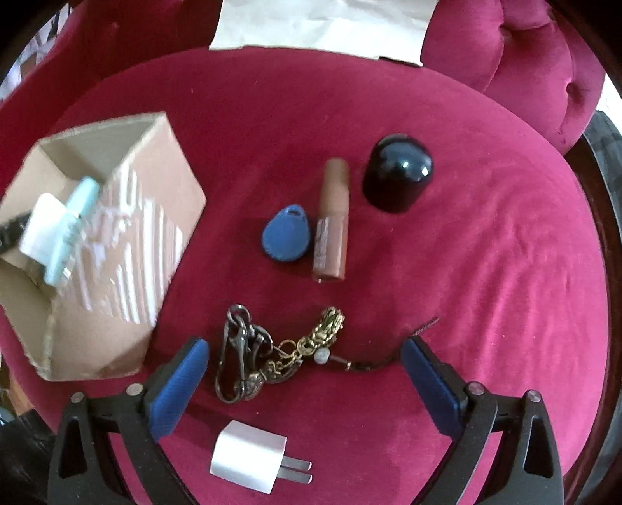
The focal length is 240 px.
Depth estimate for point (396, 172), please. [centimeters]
11.3 cm
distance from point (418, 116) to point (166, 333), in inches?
10.4 in
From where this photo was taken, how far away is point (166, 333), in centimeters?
11.6 cm
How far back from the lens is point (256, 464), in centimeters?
7.6 cm
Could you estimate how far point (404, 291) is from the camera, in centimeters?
12.7 cm
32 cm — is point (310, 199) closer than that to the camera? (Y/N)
Y
